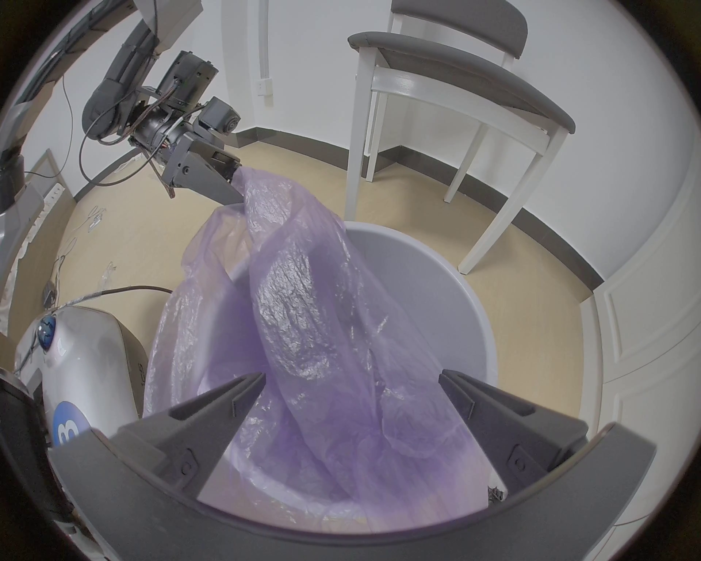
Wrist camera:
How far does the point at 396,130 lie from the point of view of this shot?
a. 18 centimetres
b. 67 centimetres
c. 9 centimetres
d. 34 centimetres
b
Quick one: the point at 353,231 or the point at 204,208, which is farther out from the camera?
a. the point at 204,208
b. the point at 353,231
a
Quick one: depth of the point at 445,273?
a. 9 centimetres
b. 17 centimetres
b
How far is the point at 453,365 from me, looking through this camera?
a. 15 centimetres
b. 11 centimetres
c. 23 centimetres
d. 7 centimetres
a
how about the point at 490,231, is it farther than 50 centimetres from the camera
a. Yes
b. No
b
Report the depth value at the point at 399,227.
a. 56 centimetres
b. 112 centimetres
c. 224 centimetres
a
